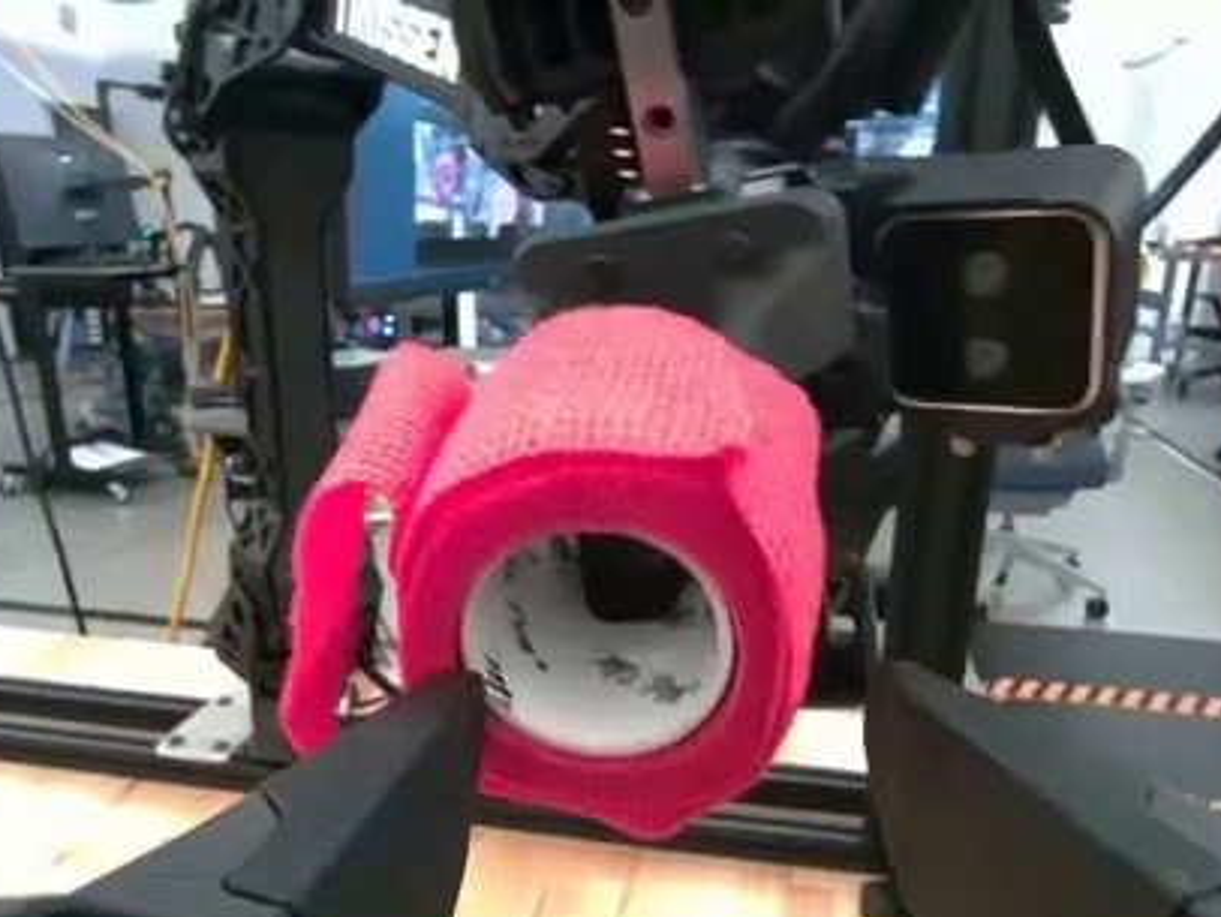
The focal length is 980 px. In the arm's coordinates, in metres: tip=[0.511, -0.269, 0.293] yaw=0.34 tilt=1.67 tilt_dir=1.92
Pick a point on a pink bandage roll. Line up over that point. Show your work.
Pink bandage roll: at (630, 434)
Spot straight below the gripper: (678, 720)
Error right in the image ~ -0.007 m
Error up in the image ~ -0.010 m (measured in the arm's xy plane; from this camera angle, the point appears above the landing spot)
Image right, in the arm's axes = (cos(yaw), sin(yaw)) = (cos(0.34), sin(0.34)) = (0.943, 0.333)
Image up, in the arm's axes = (-sin(yaw), cos(yaw)) = (-0.333, 0.943)
Move = error right * image right + error up * image up = -0.007 * (0.943, 0.333) + (-0.010) * (-0.333, 0.943) = (-0.003, -0.012) m
Goal = tip + move = (0.511, -0.269) + (-0.003, -0.012) = (0.508, -0.281) m
Length of the move = sqrt((-0.003)**2 + (-0.012)**2) = 0.012 m
Lined up already (within 0.02 m)? 0.012 < 0.02, so yes
